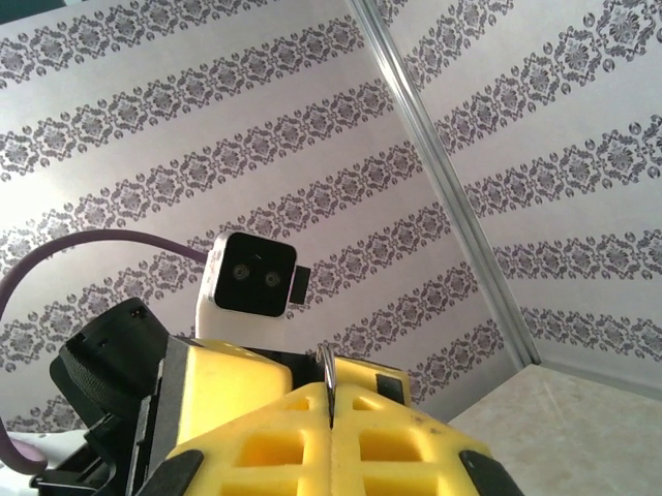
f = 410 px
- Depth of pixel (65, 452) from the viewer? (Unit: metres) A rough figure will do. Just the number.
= 0.28
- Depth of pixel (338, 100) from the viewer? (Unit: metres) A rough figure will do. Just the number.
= 0.78
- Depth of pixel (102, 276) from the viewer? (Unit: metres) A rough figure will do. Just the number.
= 0.66
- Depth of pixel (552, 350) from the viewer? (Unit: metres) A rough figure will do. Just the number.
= 0.78
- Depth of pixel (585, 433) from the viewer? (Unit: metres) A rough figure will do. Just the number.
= 0.57
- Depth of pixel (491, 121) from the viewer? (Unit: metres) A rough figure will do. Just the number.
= 0.66
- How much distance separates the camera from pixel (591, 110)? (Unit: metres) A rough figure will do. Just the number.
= 0.51
